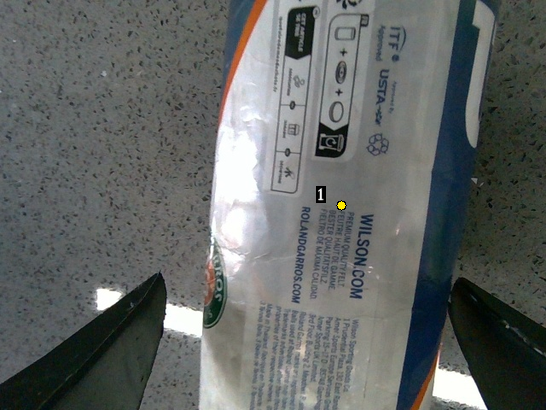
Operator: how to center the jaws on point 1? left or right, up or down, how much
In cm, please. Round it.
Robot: right by 1 cm, then up by 3 cm
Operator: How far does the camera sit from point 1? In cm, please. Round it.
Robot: 8 cm
